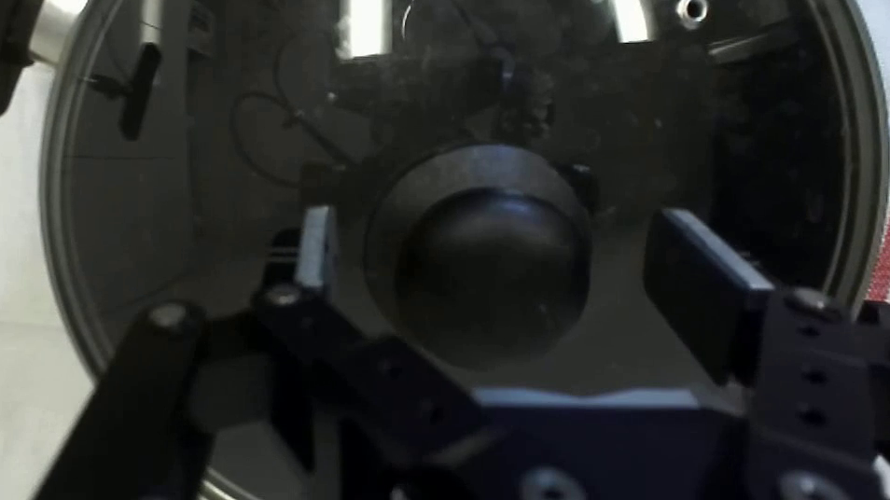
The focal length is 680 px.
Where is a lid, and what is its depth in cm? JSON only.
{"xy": [422, 13], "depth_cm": 17.9}
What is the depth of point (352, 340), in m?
0.104
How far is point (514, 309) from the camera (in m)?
0.161
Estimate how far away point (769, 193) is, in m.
0.195
